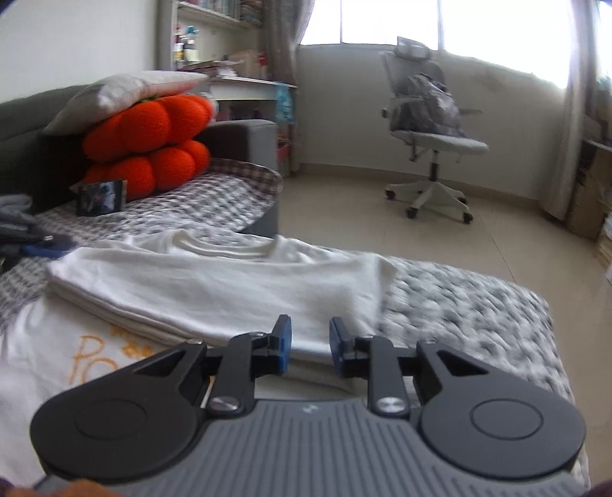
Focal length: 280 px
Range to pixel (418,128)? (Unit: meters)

I'd say 1.40 metres.

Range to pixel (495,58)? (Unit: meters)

I'd say 1.41 metres.

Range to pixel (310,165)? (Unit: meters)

I'd say 2.25 metres.

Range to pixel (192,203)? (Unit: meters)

I'd say 0.57 metres.

